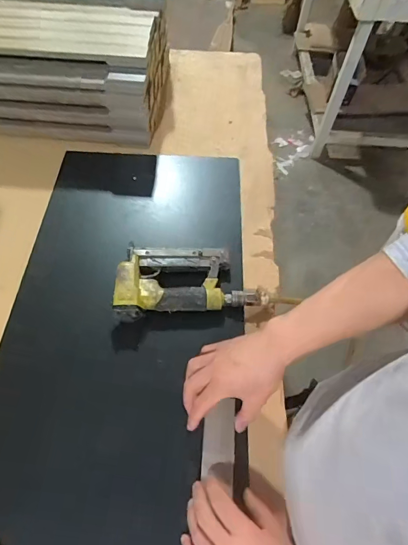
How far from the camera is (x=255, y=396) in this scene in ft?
1.46

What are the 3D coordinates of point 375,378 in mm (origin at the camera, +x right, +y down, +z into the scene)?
(168, 106, 366)

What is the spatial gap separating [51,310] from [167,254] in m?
0.22

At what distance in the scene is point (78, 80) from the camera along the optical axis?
2.253 feet

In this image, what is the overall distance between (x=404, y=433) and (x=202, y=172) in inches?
24.30

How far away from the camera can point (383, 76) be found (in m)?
2.30

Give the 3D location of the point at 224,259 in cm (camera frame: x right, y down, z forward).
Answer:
(3.2, -2.1, 62.2)

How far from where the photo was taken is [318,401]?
44.9 centimetres

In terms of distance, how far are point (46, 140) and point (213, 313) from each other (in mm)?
553

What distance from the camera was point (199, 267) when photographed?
2.013ft

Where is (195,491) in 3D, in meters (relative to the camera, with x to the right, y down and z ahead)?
(-0.012, 0.261, 0.426)

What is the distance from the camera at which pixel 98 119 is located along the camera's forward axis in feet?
2.49

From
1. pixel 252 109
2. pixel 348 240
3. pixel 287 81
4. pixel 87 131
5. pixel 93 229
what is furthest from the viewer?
pixel 287 81

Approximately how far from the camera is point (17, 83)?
0.70 m

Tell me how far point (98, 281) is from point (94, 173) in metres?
0.27

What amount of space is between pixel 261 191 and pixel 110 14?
0.47 metres

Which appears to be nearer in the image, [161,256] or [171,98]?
[161,256]

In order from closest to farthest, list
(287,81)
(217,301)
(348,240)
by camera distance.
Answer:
(217,301) < (348,240) < (287,81)

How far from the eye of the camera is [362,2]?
144.6 cm

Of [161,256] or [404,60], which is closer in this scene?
[161,256]

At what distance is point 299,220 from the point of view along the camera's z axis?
1838 mm

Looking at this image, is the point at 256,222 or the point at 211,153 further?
the point at 211,153

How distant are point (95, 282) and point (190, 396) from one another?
0.936ft
